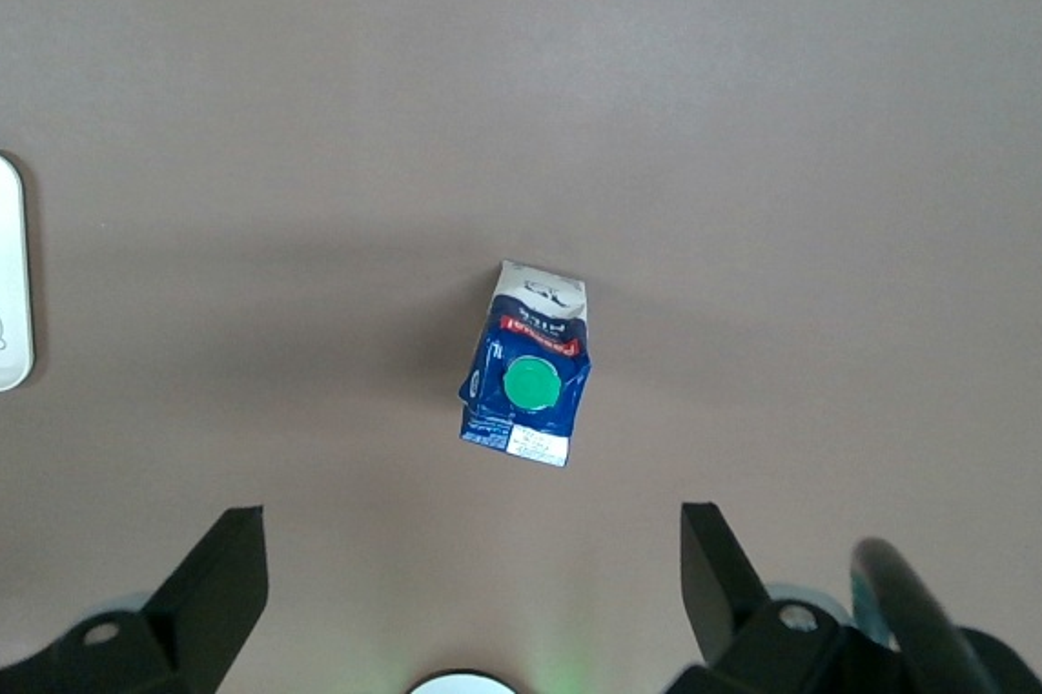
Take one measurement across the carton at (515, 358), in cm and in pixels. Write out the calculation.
Actual size ≈ 7.5 cm
Edge pixels: (476, 349), (587, 377)
Size in pixels = sqrt((587 - 476)^2 + (377 - 349)^2) = 114 px
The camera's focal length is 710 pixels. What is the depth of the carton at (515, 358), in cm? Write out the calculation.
Depth = focal length * actual size / size in pixels = 710 * 7.5 / 114 = 46.7 cm
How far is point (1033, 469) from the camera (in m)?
0.66
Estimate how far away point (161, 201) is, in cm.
61.8
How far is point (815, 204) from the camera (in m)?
0.61
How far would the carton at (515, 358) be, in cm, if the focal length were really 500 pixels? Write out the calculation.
Depth = focal length * actual size / size in pixels = 500 * 7.5 / 114 = 32.9 cm
